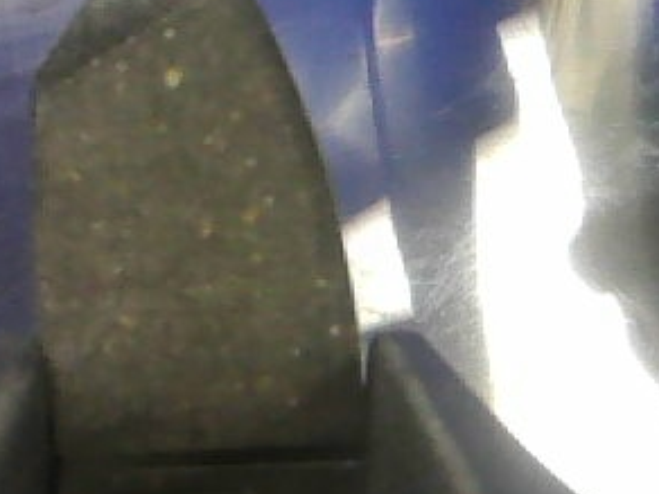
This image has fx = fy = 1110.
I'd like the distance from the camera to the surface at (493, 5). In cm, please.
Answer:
55.5cm.
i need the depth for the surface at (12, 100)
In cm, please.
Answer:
Roughly 46.6cm from the viewpoint.
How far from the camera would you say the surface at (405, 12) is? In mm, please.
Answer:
Approximately 545mm.
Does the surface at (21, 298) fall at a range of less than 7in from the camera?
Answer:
No.
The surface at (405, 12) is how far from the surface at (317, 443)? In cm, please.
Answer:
Best guess: 45.1cm.
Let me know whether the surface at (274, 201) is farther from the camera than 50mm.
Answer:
Yes.
